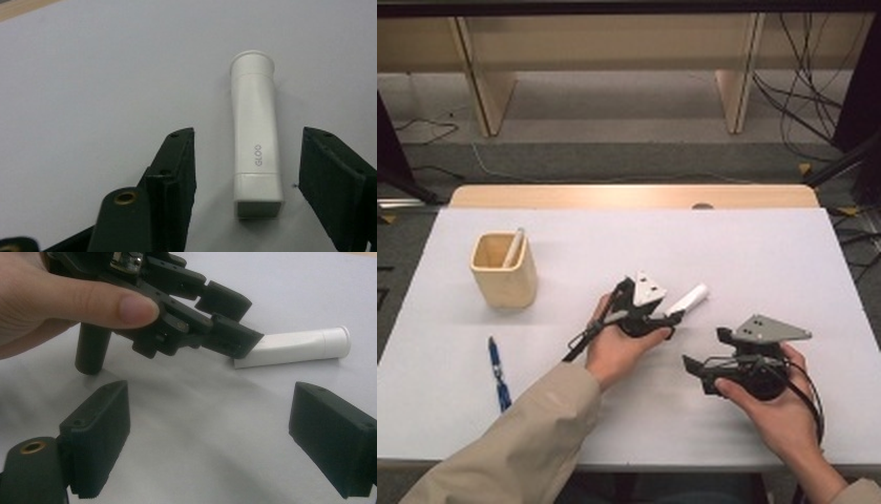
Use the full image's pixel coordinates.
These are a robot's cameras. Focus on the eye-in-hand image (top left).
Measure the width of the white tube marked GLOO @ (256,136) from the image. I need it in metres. approximately 0.020m
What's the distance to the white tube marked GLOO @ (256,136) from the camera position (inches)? approximately 5.0in
